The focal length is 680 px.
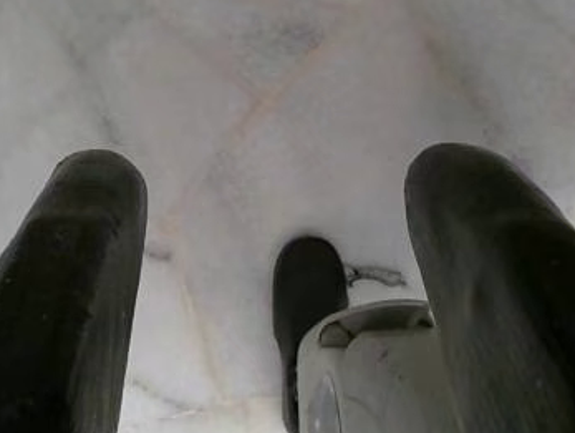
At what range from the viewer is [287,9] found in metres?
0.650

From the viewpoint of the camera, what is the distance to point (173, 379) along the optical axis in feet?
2.161

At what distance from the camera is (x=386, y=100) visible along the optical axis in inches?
25.99

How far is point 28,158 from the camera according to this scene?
2.113ft

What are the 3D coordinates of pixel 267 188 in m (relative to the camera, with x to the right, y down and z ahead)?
(-0.020, -0.028, 0.656)

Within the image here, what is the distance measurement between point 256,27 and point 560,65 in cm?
30.2

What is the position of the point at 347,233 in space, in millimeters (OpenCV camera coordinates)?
(56, 15, 663)

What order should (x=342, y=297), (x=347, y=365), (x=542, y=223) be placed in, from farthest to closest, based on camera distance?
(x=342, y=297) → (x=347, y=365) → (x=542, y=223)

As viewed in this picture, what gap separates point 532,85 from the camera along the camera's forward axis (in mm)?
671

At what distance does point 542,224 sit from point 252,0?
0.612m

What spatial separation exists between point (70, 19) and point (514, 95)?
0.443 meters

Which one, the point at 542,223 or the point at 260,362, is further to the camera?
the point at 260,362

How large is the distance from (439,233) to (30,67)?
63.0 cm

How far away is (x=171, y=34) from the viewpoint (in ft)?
2.116

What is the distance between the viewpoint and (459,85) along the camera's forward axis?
666mm

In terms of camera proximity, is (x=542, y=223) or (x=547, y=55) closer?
(x=542, y=223)

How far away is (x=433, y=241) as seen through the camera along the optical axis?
9.5cm

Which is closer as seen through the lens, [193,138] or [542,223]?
[542,223]

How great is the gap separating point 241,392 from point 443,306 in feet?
1.939

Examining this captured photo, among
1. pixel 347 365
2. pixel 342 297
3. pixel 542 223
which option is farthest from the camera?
pixel 342 297

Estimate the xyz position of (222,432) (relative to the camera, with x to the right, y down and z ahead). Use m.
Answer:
(-0.063, 0.204, 0.663)

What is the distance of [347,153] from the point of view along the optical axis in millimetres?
660

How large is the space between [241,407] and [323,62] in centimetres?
34.1
